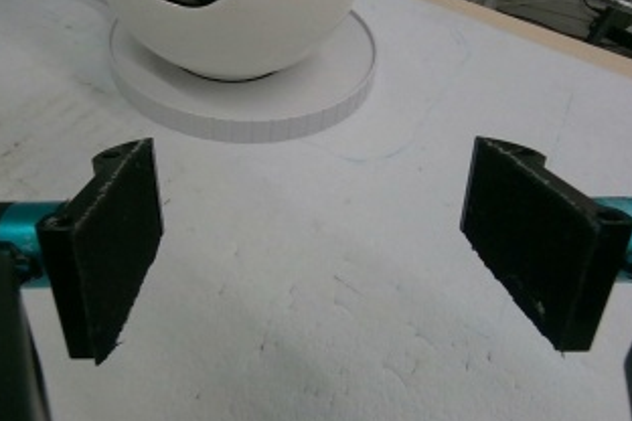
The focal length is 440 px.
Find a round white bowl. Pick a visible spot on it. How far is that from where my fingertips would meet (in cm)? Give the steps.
Where the fingertips would meet: pixel (311, 223), depth ≈ 11.2 cm
Round white bowl: pixel (238, 39), depth ≈ 19.5 cm
Forward = object depth − fingertip depth = 19.5 − 11.2 = 8.3 cm
Right of the fingertips ≈ -2.6 cm
Down from the fingertips ≈ -7.6 cm
Straight-line distance = √(forward² + right² + down²) = √(8.3² + (-2.6)² + (-7.6)²) = 11.6 cm
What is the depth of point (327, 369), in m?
0.16
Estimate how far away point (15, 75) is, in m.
0.25
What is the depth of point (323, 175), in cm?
22.1
